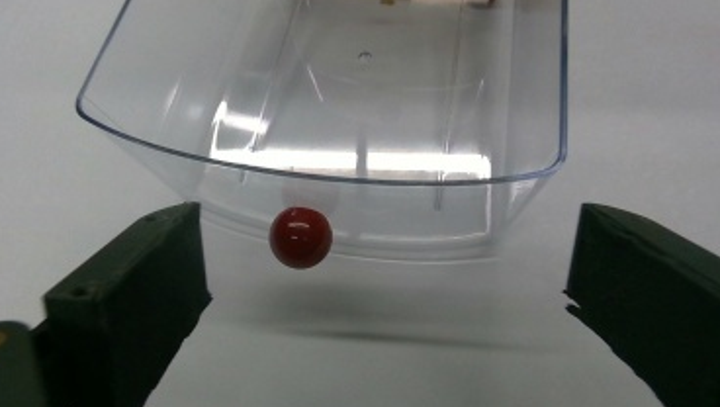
Prompt: Relative to the camera, is point 707,241 farther off than point 417,38?
Response: No

Prompt: How long would a straight line from the small red ball knob seen at 298,235 to point 482,51 be? Write 'NOT_FOUND' for anything that's not in the picture.
Response: Approx. 0.134 m

Prompt: Distance, point 292,233 to point 28,98?
Response: Approx. 0.175 m

